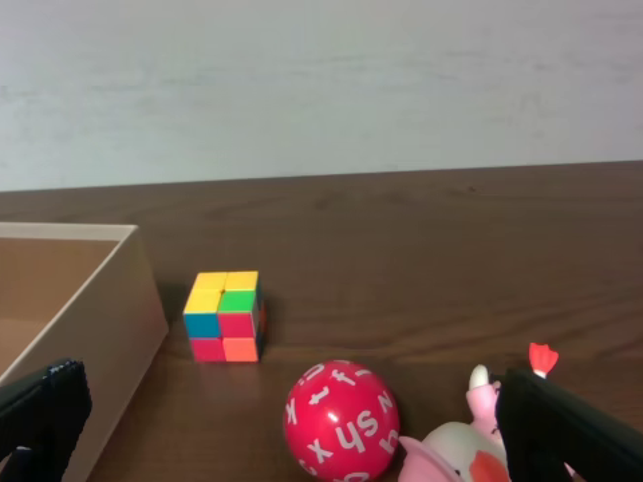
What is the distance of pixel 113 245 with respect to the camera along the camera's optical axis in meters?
0.31

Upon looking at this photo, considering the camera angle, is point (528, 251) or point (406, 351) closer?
point (406, 351)

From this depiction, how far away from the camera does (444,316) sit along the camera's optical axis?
36.5cm

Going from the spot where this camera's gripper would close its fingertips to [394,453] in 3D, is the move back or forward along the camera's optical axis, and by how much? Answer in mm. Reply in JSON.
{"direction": "forward", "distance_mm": 134}

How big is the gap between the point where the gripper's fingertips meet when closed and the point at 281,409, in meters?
0.21

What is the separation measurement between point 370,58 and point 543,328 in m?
0.36

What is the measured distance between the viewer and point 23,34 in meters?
0.51

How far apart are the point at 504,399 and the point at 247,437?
0.718 ft

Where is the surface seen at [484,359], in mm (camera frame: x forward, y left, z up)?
(325, -117, -86)

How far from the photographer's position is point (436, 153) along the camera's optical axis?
0.60 m

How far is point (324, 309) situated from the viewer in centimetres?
37.5

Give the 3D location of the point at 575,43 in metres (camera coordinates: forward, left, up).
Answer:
(0.533, -0.298, 0.233)

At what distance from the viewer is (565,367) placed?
1.038 ft

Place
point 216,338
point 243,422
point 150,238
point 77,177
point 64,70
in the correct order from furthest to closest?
point 77,177
point 64,70
point 150,238
point 216,338
point 243,422

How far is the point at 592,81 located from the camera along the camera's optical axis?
1.830 ft

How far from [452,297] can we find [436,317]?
0.103 feet

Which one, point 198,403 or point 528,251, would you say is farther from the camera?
point 528,251

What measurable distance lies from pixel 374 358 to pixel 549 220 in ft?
0.94

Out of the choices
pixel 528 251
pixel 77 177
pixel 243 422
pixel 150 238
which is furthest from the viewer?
pixel 77 177

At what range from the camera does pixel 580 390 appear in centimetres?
30.0

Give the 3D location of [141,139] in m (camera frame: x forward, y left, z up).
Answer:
(0.585, 0.251, 0.141)

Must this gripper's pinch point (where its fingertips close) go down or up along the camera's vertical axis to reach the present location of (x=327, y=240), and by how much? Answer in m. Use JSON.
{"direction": "up", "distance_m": 0.035}

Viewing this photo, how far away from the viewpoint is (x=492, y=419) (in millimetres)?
231

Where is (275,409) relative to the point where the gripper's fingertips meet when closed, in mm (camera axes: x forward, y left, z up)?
(196, 24, -79)

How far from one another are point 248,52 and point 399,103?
201 millimetres

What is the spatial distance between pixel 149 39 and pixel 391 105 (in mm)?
314

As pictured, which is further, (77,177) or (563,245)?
(77,177)
